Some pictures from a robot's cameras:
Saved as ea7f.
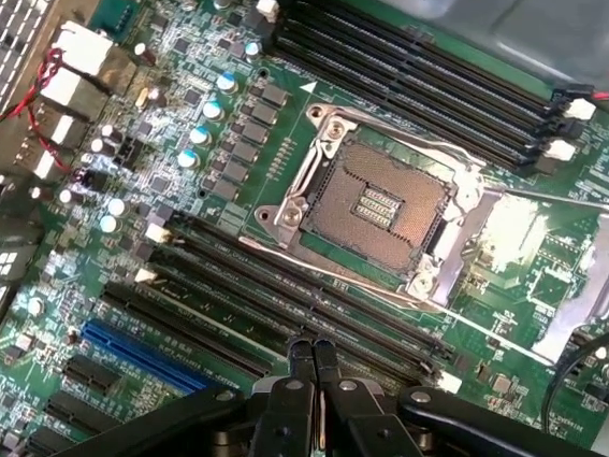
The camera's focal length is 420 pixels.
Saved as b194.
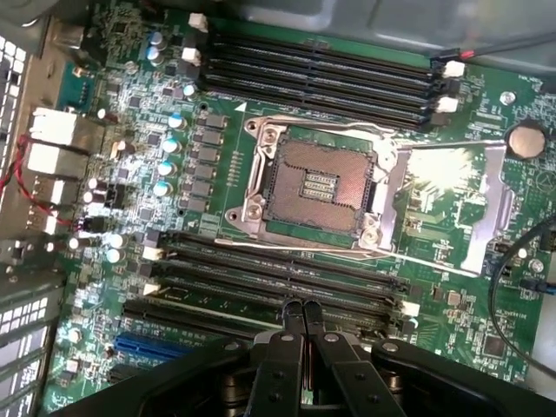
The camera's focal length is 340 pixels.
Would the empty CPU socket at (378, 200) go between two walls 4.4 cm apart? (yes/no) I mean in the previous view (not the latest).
no

